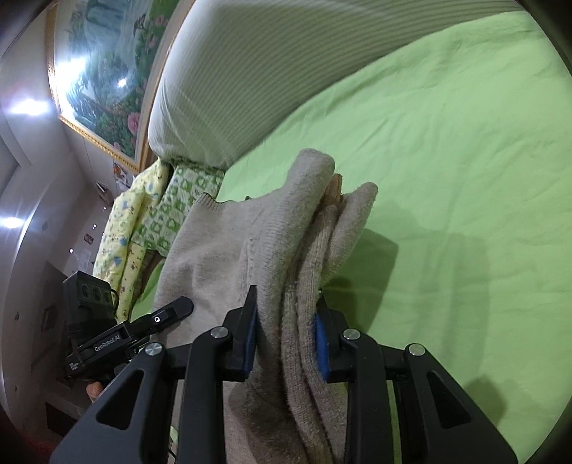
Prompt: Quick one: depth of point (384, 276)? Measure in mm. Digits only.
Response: 186

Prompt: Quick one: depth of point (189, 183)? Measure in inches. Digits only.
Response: 26.7

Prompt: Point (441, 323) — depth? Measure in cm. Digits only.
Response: 12.1

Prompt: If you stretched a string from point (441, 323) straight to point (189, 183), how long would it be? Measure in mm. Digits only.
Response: 746

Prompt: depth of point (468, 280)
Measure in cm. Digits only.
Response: 11.6

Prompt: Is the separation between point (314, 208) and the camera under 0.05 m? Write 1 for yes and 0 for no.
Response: 0

